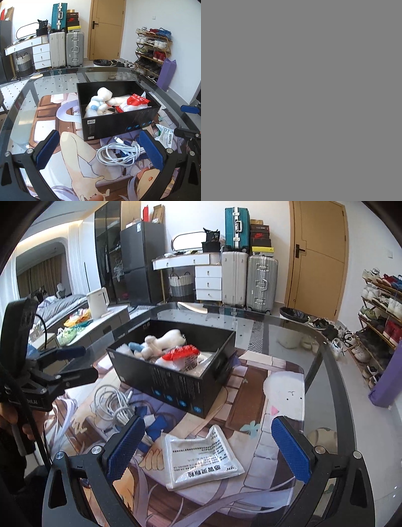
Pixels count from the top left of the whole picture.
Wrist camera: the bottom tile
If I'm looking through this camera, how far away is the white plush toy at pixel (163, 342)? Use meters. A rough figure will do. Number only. 0.25
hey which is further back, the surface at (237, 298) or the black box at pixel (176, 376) surface at (237, 298)
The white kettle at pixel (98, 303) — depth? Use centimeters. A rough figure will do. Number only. 84
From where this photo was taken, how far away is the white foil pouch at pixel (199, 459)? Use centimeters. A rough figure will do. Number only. 15
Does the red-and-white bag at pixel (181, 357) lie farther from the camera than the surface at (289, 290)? No
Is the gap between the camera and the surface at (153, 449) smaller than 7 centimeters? No
